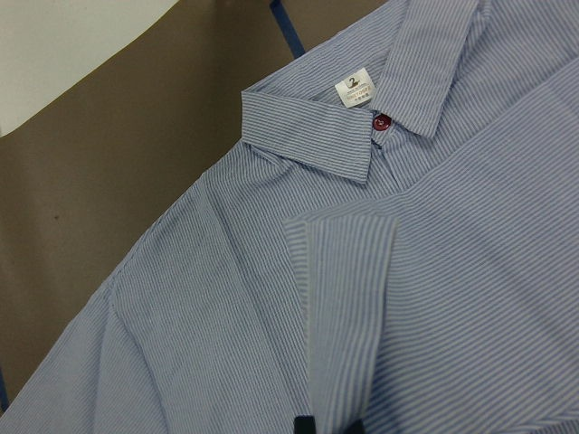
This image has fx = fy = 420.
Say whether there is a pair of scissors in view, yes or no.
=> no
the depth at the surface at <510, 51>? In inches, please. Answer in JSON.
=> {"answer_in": 11.1}
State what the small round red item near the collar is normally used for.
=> fastening the shirt
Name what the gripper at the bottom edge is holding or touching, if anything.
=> striped fabric
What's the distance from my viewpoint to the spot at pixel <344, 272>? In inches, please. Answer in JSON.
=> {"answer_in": 6.3}
